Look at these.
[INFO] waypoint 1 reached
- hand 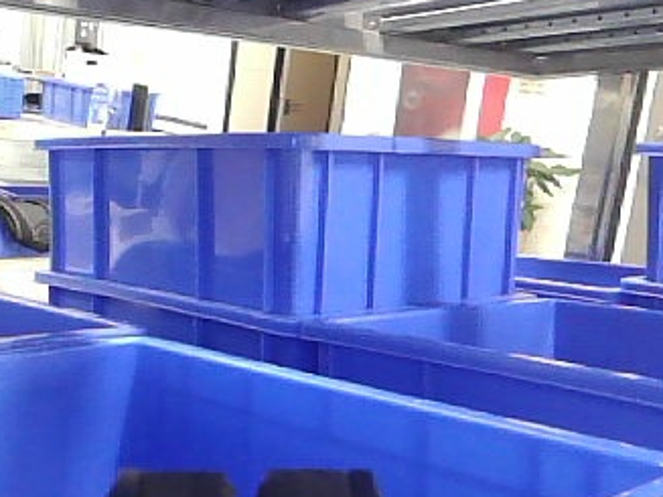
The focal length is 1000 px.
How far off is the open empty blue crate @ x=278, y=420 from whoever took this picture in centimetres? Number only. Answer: 57.7
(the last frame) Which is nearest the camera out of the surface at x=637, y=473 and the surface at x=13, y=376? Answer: surface at x=637, y=473
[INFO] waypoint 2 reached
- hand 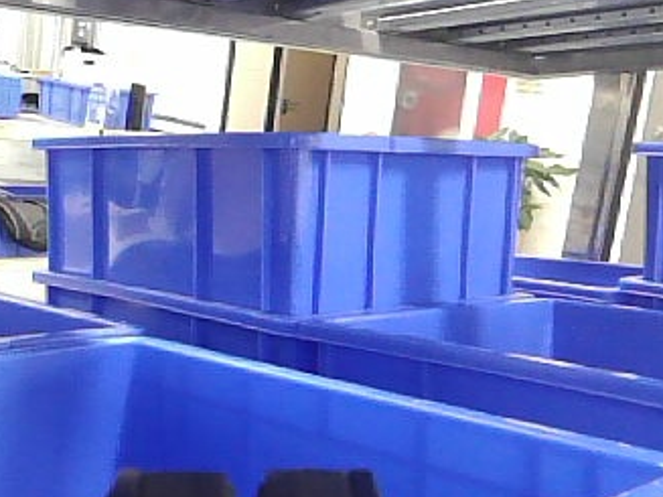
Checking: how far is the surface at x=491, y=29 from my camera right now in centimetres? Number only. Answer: 135.4
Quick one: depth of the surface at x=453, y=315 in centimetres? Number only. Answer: 92.0
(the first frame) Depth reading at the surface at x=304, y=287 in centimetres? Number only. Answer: 83.0
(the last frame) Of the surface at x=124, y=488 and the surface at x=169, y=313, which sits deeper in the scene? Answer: surface at x=169, y=313
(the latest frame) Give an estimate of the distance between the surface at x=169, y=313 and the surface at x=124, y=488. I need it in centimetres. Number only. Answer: 82.1
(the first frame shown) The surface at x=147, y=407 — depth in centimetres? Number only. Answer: 66.6
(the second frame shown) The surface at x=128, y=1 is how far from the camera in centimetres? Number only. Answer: 108.9
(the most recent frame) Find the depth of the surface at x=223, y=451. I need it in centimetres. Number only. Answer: 60.7
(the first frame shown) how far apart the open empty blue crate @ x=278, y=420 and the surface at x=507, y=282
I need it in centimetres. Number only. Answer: 48.9
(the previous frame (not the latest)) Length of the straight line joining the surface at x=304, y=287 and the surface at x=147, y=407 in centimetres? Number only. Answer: 20.7
